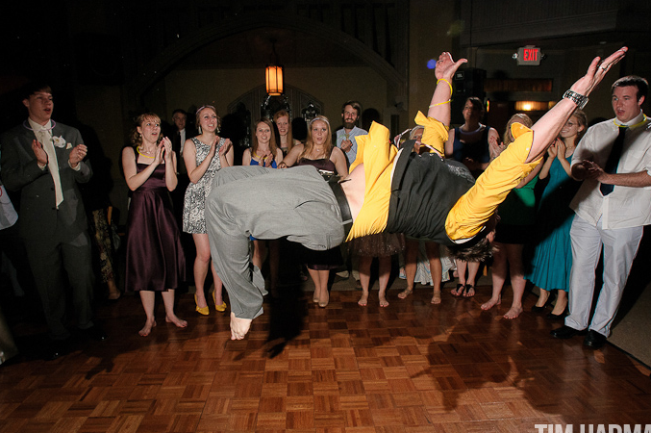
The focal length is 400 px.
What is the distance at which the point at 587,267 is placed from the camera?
9.62 ft

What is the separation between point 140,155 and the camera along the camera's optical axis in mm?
2988

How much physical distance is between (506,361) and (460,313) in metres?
0.77

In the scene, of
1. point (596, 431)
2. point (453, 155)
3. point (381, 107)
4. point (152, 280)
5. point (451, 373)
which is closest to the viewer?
point (596, 431)

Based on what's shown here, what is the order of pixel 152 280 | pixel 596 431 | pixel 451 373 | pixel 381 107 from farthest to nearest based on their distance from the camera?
pixel 381 107 → pixel 152 280 → pixel 451 373 → pixel 596 431

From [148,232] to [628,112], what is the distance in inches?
133

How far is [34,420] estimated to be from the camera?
208 centimetres

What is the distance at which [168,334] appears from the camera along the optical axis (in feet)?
9.96

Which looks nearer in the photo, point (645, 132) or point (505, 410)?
point (505, 410)

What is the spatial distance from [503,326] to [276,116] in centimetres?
287

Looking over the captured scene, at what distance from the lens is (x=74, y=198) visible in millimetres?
2795

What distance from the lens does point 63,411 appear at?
2.16 metres

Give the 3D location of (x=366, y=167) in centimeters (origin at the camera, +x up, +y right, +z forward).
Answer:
(21, 18, 178)

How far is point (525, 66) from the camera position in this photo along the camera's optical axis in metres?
7.22

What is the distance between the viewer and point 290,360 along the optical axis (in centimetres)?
266

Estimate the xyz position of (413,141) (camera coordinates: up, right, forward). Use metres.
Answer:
(0.34, 0.41, 1.87)

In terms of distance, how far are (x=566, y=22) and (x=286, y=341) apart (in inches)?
218

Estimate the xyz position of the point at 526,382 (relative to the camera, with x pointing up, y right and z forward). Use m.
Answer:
(-1.00, 1.21, 2.42)

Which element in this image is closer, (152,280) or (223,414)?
(223,414)

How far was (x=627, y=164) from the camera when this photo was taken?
8.80 ft

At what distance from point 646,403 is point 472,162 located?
82.4 inches

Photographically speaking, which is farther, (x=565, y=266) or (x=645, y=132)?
(x=565, y=266)

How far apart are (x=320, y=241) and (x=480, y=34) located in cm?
552
